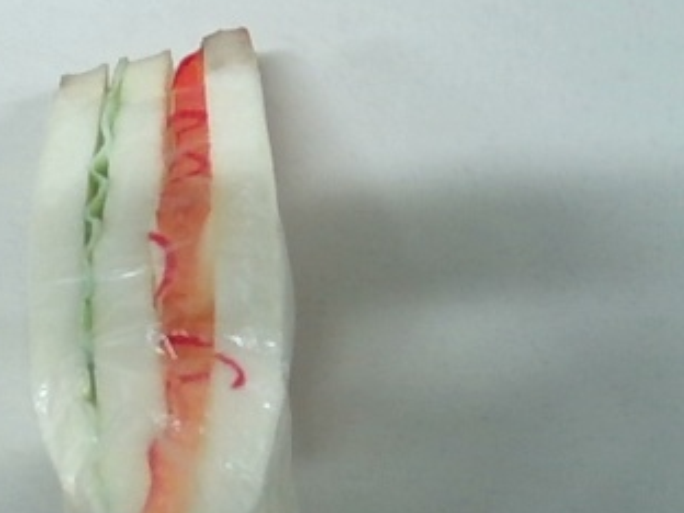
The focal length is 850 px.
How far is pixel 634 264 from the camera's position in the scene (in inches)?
9.44

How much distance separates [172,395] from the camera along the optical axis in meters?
0.134

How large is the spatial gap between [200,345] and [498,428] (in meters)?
0.131

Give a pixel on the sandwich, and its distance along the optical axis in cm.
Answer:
(163, 325), 14.0 cm

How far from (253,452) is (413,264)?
0.110 meters

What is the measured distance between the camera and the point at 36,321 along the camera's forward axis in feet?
0.466

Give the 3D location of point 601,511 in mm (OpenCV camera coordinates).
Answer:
(74, 74, 255)

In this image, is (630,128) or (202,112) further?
(630,128)

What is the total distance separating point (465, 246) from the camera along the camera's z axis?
0.767ft

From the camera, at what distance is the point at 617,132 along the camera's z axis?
0.231 m

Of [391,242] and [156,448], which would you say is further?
[391,242]

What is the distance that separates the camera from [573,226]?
23.6 cm

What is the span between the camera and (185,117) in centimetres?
16.7

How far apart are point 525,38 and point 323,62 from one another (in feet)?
0.167

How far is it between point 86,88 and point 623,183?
0.140 meters

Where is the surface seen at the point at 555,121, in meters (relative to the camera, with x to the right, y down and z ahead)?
(0.054, -0.035, 0.229)

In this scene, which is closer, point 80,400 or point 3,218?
point 80,400

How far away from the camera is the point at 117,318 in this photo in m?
0.140

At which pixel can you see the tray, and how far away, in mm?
[610, 172], 234 mm
